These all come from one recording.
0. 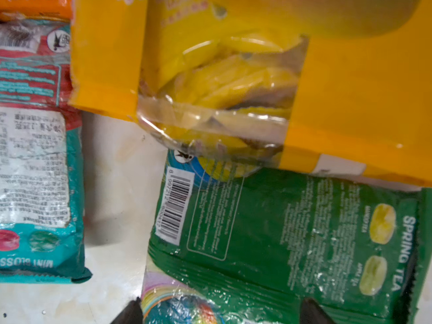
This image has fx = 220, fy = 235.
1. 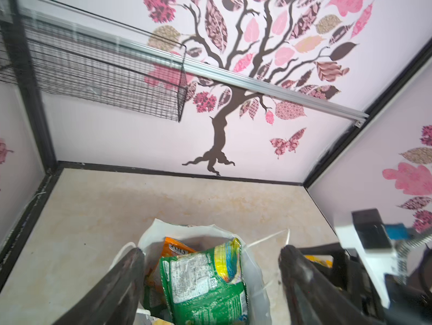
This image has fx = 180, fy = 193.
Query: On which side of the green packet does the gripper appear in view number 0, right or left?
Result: left
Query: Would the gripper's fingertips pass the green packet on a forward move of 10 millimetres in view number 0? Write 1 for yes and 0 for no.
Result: 0
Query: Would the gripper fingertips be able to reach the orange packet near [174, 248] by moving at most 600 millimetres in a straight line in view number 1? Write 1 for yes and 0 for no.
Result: 1
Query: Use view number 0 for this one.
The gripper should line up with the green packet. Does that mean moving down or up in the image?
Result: up
